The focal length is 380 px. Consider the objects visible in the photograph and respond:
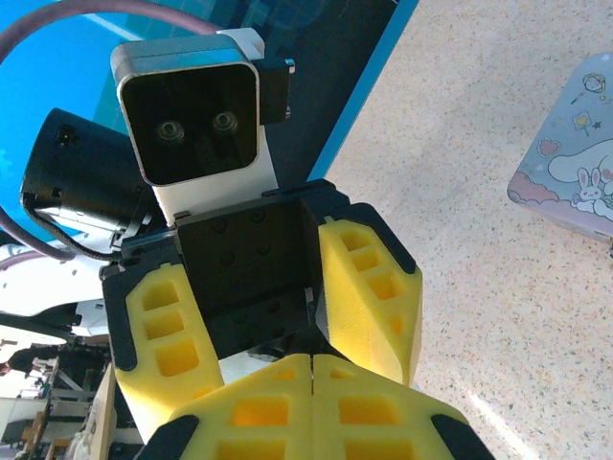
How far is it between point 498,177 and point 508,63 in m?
0.15

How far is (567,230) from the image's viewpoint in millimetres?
341

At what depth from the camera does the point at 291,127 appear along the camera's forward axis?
76.0 cm

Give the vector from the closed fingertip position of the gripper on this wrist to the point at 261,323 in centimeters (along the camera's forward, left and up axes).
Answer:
(7.8, 2.2, -0.6)

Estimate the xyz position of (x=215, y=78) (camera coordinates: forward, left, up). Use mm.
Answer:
(117, 29, 49)

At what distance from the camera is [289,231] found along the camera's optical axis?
161 millimetres

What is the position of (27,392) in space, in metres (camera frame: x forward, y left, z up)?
(4.315, 3.264, -1.844)

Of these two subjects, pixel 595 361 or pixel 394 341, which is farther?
pixel 595 361

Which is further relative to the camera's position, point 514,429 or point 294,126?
point 294,126

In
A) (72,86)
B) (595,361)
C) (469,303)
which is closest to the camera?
(595,361)

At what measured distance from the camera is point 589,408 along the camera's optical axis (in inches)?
11.38

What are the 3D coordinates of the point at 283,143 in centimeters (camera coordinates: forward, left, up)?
(76.7, 5.1, 18.5)

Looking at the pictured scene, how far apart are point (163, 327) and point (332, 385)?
0.204ft

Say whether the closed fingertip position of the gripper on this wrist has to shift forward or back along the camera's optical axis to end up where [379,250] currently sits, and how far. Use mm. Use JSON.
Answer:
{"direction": "forward", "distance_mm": 42}

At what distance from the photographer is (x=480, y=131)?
0.46 meters

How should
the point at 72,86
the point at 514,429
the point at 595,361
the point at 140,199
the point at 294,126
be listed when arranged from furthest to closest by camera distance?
the point at 294,126
the point at 72,86
the point at 514,429
the point at 595,361
the point at 140,199

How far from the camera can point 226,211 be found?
150 millimetres

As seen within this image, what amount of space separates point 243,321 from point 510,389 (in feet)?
0.97

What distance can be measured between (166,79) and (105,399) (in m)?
2.27

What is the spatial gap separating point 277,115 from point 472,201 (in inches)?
14.29

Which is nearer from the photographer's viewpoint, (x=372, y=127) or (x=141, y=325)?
(x=141, y=325)

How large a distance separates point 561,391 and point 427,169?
305 mm

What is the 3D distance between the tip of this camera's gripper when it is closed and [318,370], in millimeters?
14

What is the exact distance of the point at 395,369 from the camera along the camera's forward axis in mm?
110

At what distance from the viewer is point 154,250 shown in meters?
0.14

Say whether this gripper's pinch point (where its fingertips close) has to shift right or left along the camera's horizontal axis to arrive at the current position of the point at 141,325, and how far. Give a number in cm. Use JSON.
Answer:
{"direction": "left", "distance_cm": 5.0}

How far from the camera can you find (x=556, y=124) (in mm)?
301
